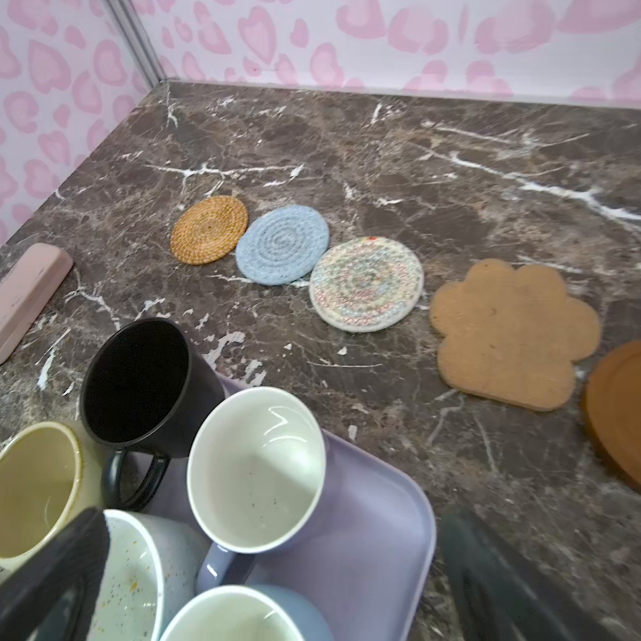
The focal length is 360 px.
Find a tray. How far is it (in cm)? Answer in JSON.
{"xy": [358, 564], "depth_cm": 24.5}
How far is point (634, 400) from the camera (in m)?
0.238
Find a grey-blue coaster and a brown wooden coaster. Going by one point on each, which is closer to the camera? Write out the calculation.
Grey-blue coaster: at (283, 243), depth ≈ 40.5 cm
Brown wooden coaster: at (208, 232), depth ≈ 45.4 cm
Compare the depths: 40.5 < 45.4
Closer to the camera: grey-blue coaster
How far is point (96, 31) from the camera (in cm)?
66.7
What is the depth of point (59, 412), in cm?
39.2
